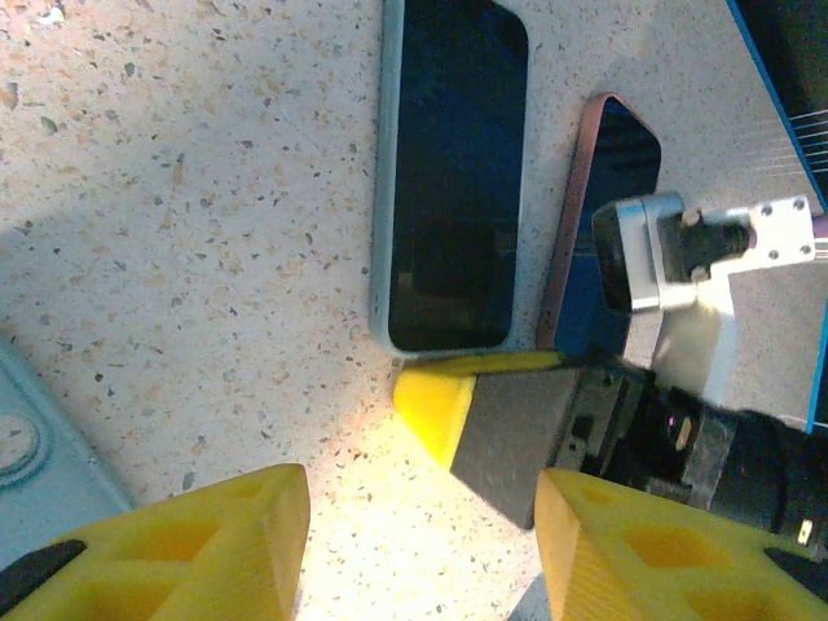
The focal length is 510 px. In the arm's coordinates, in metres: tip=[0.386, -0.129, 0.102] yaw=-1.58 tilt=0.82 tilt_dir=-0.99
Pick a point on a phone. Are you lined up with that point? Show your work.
Phone: at (456, 54)
Going straight down, the gripper lands at: (234, 405)
Offset right in the picture ≈ 0.085 m
Offset up in the picture ≈ 0.130 m
Picture right, in the arm's axes = (cos(yaw), sin(yaw)) = (cos(-1.58), sin(-1.58)) = (-0.009, -1.000)
Picture up, in the arm's axes = (-sin(yaw), cos(yaw)) = (1.000, -0.009)
Move = offset right × picture right + offset up × picture up = 0.085 × (-0.009, -1.000) + 0.130 × (1.000, -0.009) = (0.129, -0.086) m
Goal = tip + move = (0.386, -0.129) + (0.129, -0.086) = (0.515, -0.215) m
Length of the move = √(0.129² + (-0.086)²) = 0.155 m
Lined up (within 0.02 m)? 0.155 ≥ 0.02, so no
